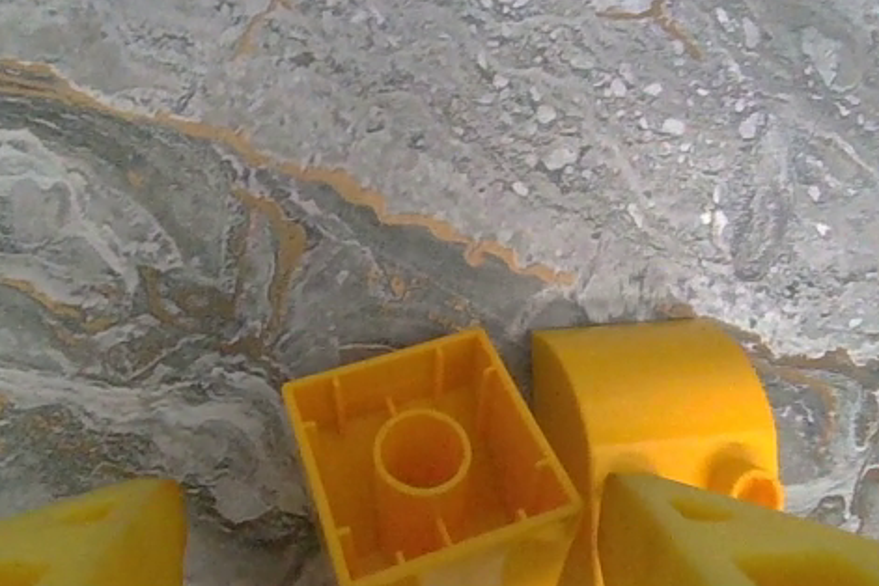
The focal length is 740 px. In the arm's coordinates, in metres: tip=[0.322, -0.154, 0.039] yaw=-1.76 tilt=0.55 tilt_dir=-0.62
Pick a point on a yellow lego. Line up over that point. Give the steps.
Yellow lego: pixel (446, 501)
Spot straight below the gripper: (388, 517)
Offset right in the image ≈ 0.007 m
Offset up in the image ≈ 0.002 m
Image right, in the arm's axes = (cos(yaw), sin(yaw)) = (cos(-1.76), sin(-1.76)) = (-0.188, -0.982)
Image up, in the arm's axes = (-sin(yaw), cos(yaw)) = (0.982, -0.188)
Move = offset right * image right + offset up * image up = 0.007 * (-0.188, -0.982) + 0.002 * (0.982, -0.188) = (0.001, -0.007) m
New position = tip + move = (0.322, -0.154) + (0.001, -0.007) = (0.323, -0.161) m
Length of the move = sqrt(0.001^2 + (-0.007)^2) = 0.007 m
Already lined up (within 0.02 m)? 0.007 < 0.02, so yes
